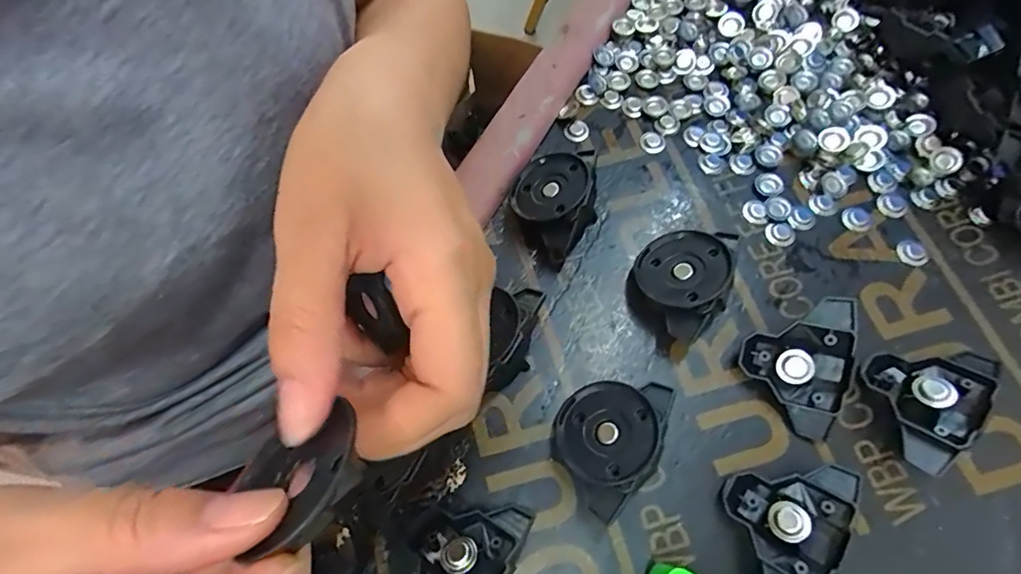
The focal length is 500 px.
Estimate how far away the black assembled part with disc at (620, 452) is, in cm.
21.5
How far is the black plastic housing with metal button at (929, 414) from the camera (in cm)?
21.2
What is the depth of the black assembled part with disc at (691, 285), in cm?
23.8
